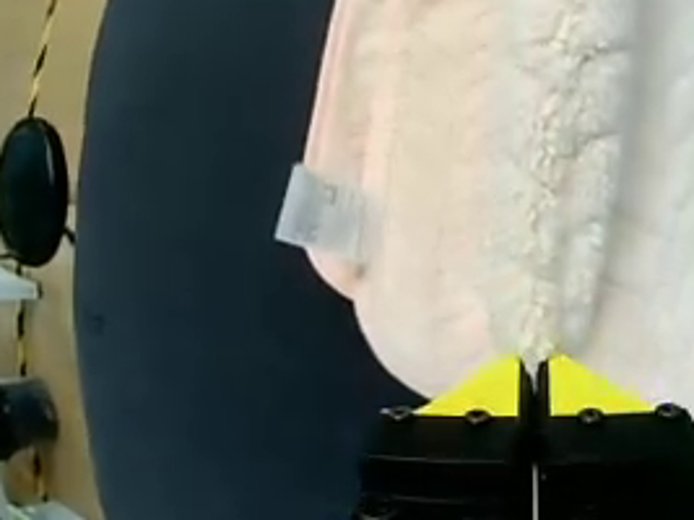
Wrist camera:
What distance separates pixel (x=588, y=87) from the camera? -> 0.120 m from the camera.
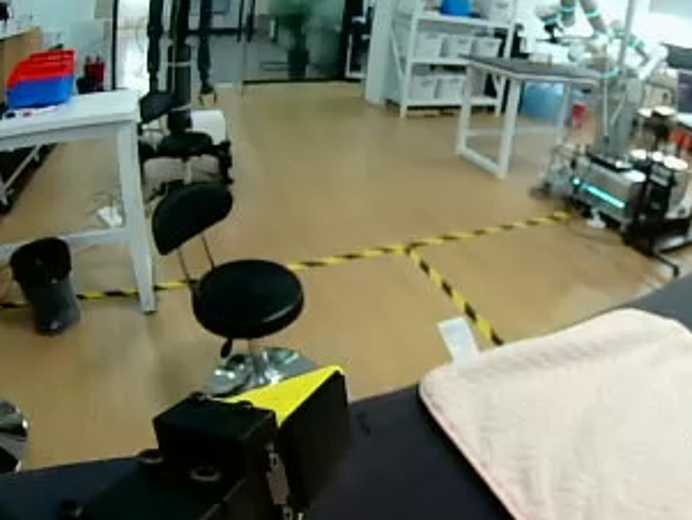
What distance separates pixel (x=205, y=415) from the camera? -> 0.084 m from the camera.
